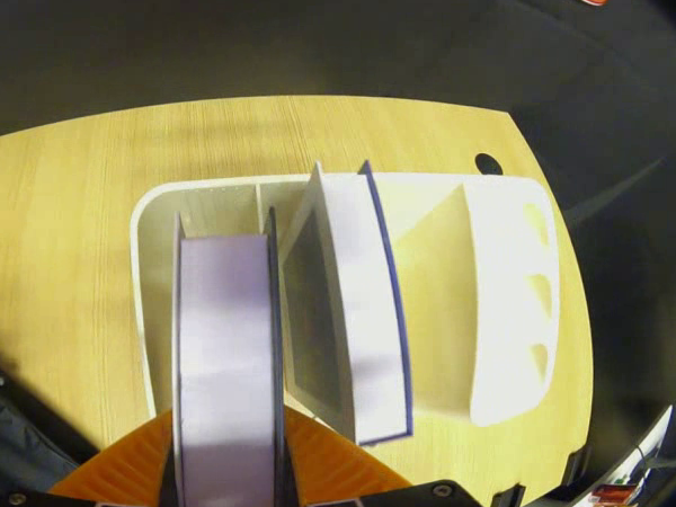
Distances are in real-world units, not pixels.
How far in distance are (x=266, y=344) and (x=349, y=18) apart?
0.369m

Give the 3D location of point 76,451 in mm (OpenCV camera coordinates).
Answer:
(-256, 246, 253)

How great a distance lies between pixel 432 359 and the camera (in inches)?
13.21

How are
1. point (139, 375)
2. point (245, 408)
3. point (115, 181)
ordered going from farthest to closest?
point (115, 181), point (139, 375), point (245, 408)

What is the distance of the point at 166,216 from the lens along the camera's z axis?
0.235 meters

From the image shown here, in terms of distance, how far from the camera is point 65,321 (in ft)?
1.043

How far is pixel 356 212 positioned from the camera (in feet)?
0.626

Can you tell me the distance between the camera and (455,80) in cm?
47.8

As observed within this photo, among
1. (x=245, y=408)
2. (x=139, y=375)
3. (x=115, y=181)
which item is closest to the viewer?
(x=245, y=408)

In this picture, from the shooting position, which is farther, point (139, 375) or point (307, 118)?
point (307, 118)

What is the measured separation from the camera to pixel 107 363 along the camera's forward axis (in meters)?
0.317

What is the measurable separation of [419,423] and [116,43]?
587 mm

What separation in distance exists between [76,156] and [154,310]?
35.4cm

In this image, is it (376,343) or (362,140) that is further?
(362,140)

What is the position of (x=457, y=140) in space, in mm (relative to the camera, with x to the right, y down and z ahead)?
(212, -206, 553)

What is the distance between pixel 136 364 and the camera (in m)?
0.326

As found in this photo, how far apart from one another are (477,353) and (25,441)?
44.9 cm

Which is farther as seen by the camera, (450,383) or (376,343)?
(450,383)

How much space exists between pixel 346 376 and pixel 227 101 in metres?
0.478

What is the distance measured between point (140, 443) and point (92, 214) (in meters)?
0.389

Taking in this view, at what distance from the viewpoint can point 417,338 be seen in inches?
14.47

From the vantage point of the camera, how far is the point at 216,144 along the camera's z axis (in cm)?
44.8

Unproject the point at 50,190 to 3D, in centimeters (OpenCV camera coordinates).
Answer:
(-37.6, -10.4, 36.4)
